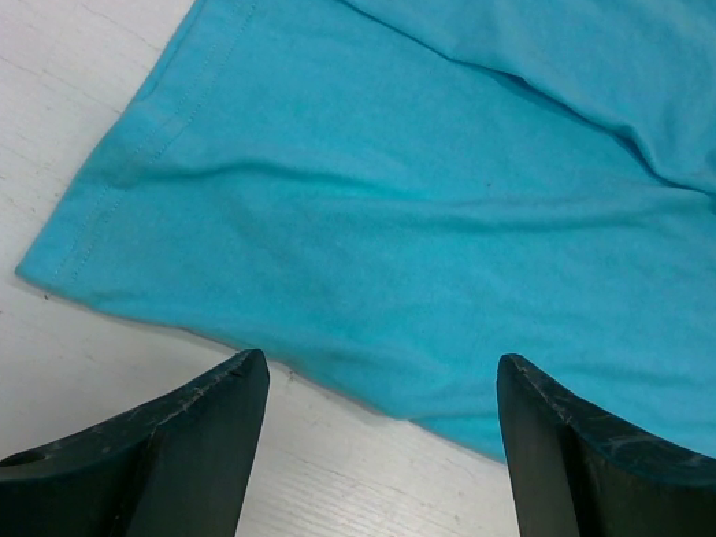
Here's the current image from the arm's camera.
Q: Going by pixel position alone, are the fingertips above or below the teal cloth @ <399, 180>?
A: below
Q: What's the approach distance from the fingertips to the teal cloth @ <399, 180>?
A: 4.6 inches
